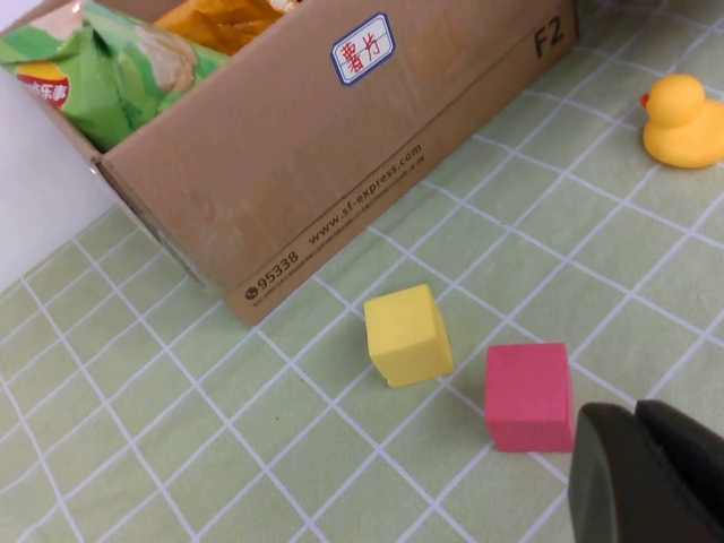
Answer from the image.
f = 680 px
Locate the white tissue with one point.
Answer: There isn't a white tissue in this view.
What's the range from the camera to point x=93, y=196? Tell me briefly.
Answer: Approximately 0.537 m.
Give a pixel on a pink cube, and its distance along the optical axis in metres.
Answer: x=528, y=396, 0.293 m
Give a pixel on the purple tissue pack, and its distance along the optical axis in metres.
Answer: I can't tell, because I don't see any purple tissue pack.
